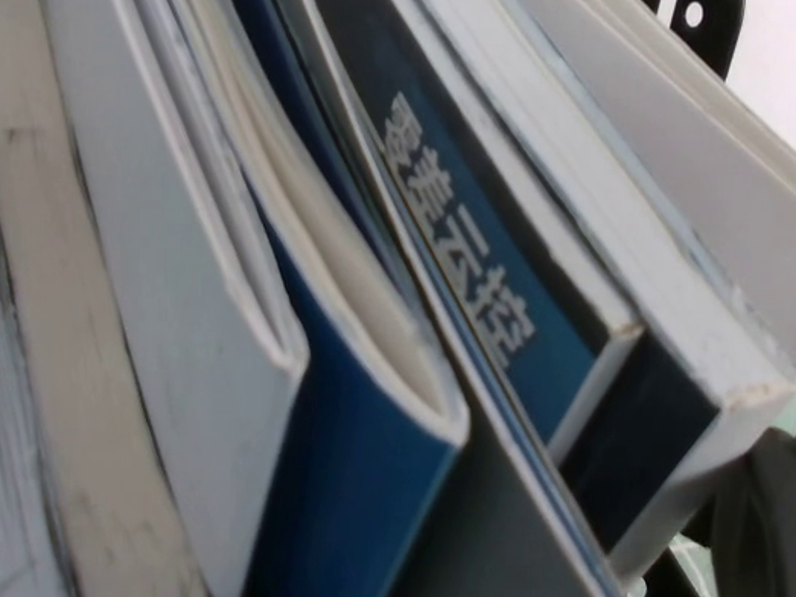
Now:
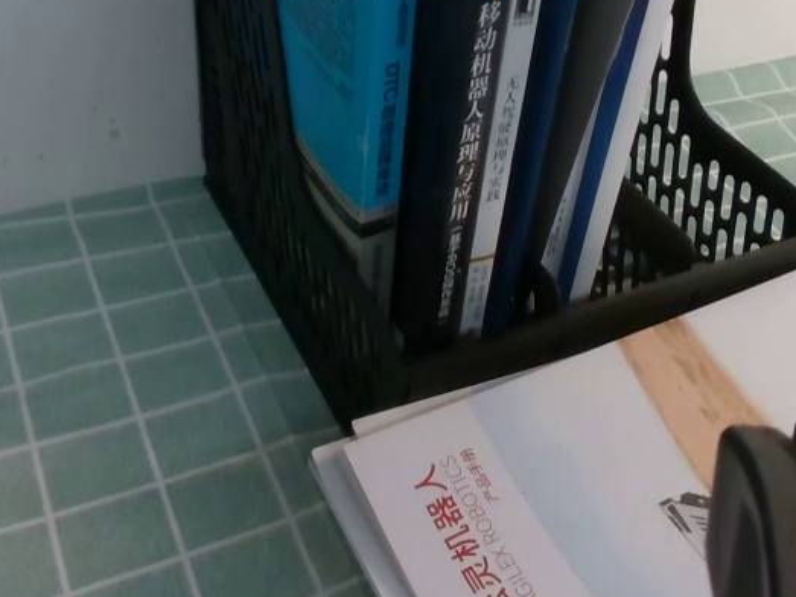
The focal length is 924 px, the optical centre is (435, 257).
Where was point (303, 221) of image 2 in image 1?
out of view
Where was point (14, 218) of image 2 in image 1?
out of view
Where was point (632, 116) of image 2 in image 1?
out of view
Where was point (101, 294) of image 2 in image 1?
out of view
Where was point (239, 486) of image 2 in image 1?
out of view
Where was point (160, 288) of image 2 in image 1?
out of view
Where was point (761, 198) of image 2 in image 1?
out of view
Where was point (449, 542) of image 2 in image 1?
out of view
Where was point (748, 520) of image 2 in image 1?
on the gripper
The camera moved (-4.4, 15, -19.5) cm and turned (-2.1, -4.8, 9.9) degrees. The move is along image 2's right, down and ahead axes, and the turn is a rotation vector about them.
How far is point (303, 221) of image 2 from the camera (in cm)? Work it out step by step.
Same point in image 1: out of view, so can't triangulate
Estimated depth ≈ 44.6 cm
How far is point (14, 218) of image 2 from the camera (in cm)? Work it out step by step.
Same point in image 1: out of view, so can't triangulate
Estimated depth ≈ 54.8 cm
